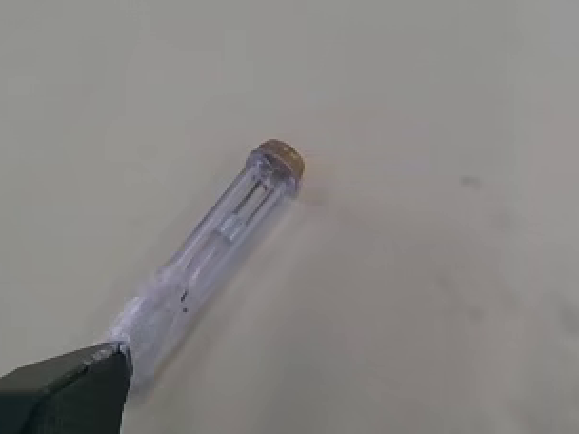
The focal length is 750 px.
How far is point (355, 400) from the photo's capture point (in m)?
0.159

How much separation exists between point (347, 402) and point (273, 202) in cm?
5.2

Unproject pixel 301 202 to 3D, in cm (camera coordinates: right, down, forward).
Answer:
(0.3, -0.3, 19.1)

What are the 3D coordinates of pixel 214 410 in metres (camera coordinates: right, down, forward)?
(-0.016, 0.041, 0.157)

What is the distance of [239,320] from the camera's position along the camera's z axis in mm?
170

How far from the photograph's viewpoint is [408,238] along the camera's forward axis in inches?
7.31

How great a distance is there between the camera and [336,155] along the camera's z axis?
0.201m

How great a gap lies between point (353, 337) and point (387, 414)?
0.78 inches

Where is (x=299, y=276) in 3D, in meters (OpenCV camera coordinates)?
(0.003, 0.015, 0.178)

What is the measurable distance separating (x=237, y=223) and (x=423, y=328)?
50mm

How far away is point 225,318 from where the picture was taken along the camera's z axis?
0.558ft

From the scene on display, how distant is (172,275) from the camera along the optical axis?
0.167 metres

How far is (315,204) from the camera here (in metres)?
0.191

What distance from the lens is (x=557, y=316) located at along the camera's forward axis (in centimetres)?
17.3

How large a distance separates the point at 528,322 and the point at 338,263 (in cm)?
4.7

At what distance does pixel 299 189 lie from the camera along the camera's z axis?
0.188 meters
